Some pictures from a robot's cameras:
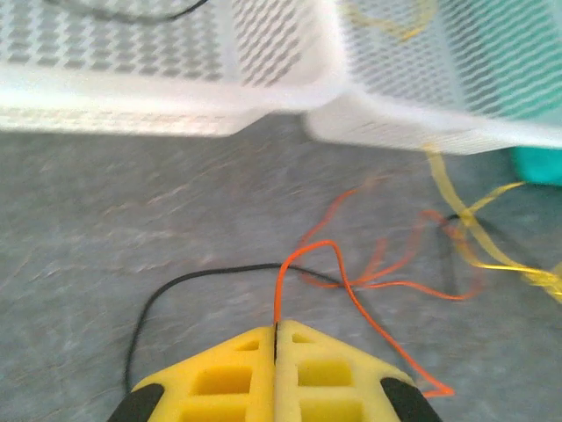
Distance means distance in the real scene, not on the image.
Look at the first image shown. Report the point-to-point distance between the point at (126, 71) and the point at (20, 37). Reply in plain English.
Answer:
The estimated distance from the point at (20, 37) to the point at (126, 71) is 0.07 m.
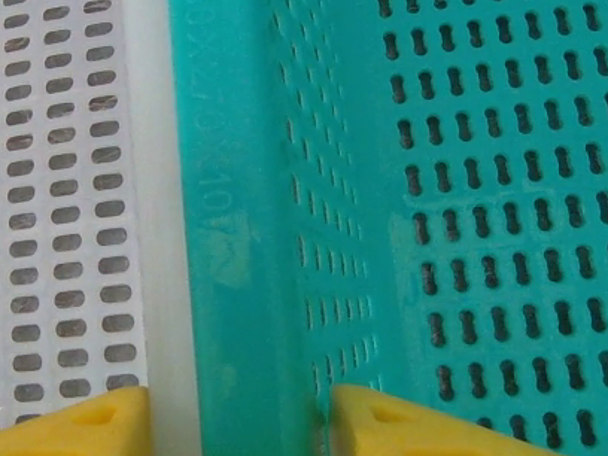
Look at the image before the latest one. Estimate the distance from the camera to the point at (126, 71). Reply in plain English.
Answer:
The image puts the point at (126, 71) at a depth of 0.24 m.
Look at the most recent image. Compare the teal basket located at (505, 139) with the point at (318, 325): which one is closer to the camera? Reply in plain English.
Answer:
Measured from the camera, the closer of the teal basket located at (505, 139) and the point at (318, 325) is the point at (318, 325).
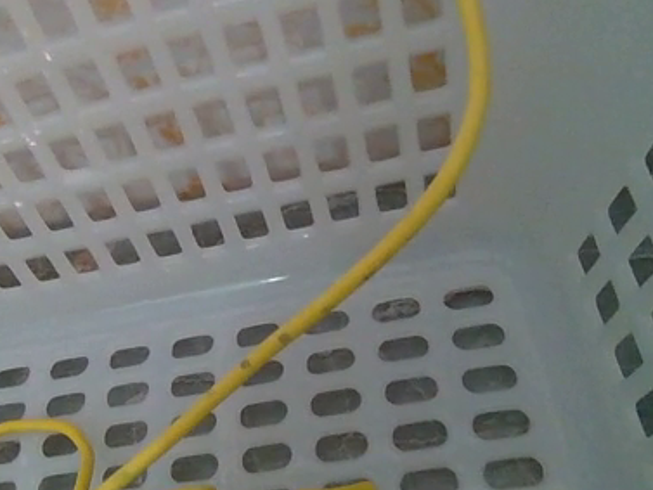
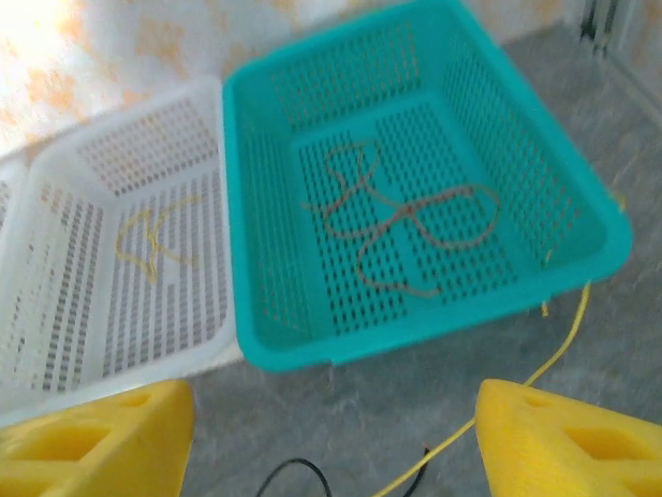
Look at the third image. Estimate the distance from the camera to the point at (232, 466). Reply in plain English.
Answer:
The point at (232, 466) sits 0.14 m from the camera.
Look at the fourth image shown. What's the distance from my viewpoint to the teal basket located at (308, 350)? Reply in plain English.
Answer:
The teal basket located at (308, 350) sits 0.27 m from the camera.
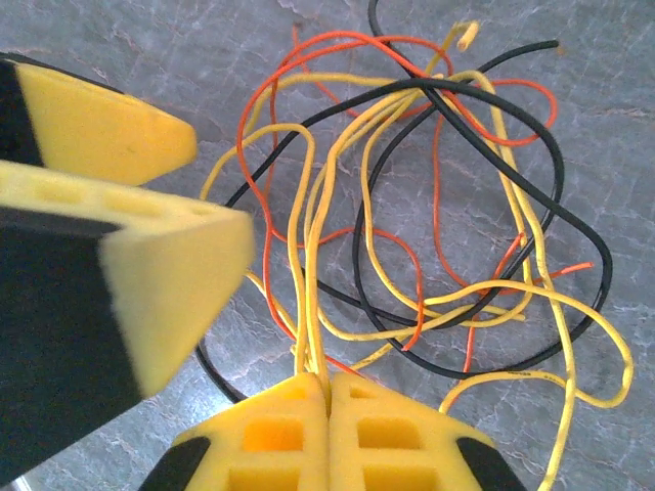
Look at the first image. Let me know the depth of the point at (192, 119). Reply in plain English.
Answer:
The point at (192, 119) has a depth from the camera of 0.20 m.
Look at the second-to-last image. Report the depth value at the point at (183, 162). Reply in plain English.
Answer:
The z-distance from the camera to the point at (183, 162) is 0.55 m.
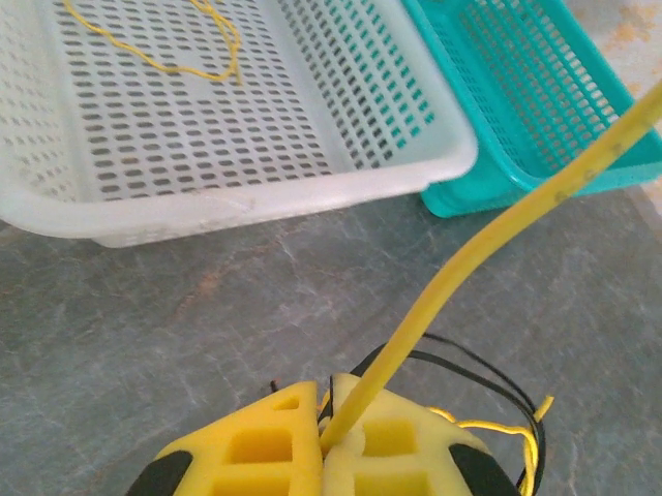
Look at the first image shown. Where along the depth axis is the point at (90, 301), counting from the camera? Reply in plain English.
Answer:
The camera sees the point at (90, 301) at a depth of 0.20 m.
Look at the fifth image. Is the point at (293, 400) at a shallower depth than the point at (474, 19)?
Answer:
Yes
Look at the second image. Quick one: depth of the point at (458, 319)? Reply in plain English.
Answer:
The point at (458, 319) is at a depth of 0.18 m.
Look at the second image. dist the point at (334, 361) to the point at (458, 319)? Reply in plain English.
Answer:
In the real scene, the point at (334, 361) and the point at (458, 319) are separated by 0.08 m, point to point.
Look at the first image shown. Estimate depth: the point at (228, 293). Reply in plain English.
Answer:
Seen from the camera, the point at (228, 293) lies at a depth of 0.24 m.
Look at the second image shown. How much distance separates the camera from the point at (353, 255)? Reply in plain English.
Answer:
The range from the camera to the point at (353, 255) is 0.15 m.
